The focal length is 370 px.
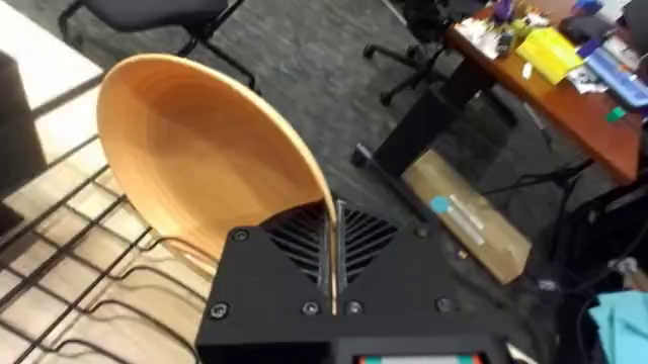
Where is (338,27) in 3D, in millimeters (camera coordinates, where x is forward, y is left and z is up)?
(2481, -68, 1001)

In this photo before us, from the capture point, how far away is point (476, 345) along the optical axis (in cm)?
9.9

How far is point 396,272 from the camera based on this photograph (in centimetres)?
13.5

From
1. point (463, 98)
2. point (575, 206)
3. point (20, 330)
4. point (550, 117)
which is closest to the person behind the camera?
point (20, 330)

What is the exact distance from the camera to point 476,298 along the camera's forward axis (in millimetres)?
1591

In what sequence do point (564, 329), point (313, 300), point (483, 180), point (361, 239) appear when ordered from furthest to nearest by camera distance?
point (483, 180) → point (564, 329) → point (361, 239) → point (313, 300)

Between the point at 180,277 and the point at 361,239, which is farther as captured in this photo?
the point at 180,277

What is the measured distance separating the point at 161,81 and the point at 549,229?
2.35 metres

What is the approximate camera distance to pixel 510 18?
4.082 feet

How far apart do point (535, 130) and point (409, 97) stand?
1.17 meters

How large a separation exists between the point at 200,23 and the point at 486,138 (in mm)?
1891

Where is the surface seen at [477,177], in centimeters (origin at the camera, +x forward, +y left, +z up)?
(215.0, -86.4, -0.4)

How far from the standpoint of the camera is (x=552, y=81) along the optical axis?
120.6 cm

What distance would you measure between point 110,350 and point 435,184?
170.0 cm

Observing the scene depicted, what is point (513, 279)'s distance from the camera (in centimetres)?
173.4

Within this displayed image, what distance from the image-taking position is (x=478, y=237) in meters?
1.73

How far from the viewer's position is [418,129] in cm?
149.1

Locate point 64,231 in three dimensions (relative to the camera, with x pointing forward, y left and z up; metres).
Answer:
(0.288, 0.206, -0.042)

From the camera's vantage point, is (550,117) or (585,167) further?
(585,167)

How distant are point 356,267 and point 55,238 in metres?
0.26

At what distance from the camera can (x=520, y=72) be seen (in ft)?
3.81

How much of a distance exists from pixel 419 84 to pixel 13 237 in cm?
249.7

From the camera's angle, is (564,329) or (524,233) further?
(524,233)
